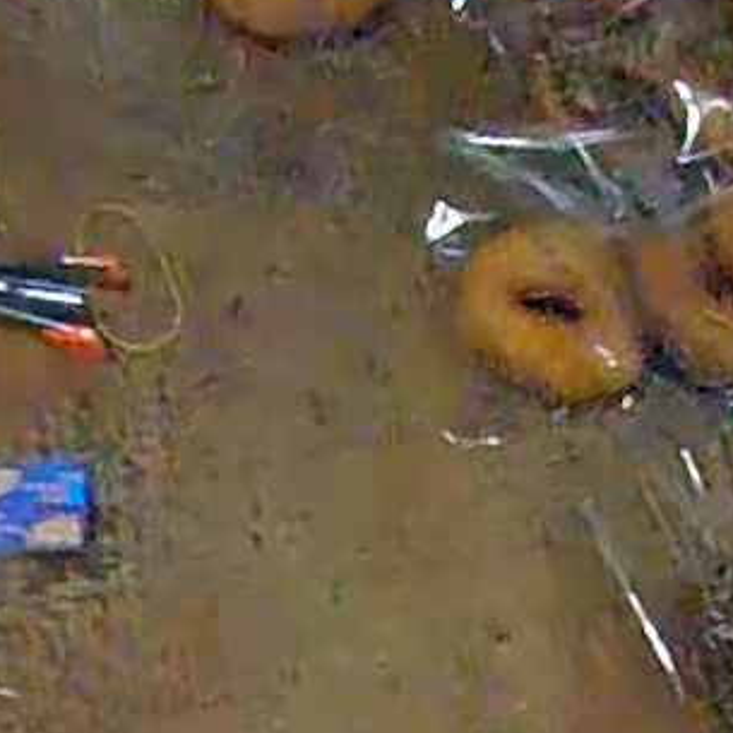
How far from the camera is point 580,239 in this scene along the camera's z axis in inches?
24.59

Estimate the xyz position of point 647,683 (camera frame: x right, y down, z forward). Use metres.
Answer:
(0.115, 0.130, 0.550)

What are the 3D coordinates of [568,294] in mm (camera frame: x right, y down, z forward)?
(91, -32, 617)

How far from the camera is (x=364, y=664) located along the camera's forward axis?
57.5cm

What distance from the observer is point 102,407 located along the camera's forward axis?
60.8 centimetres

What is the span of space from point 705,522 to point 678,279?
0.372 feet

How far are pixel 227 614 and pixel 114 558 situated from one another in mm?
53

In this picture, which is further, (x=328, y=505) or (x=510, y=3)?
(x=510, y=3)

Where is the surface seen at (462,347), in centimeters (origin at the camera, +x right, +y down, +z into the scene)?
(4.3, -0.8, 61.3)

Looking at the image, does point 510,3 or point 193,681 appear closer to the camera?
point 193,681

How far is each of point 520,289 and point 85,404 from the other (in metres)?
0.198

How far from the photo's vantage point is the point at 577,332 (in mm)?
612

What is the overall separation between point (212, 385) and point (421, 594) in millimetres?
129

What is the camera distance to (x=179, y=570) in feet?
1.920

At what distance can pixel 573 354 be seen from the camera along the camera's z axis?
24.06 inches

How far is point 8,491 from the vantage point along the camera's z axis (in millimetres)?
599

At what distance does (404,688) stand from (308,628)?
0.158 feet

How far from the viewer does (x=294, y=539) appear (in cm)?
59.2

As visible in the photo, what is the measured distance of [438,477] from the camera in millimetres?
602

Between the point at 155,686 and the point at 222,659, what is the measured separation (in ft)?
0.095
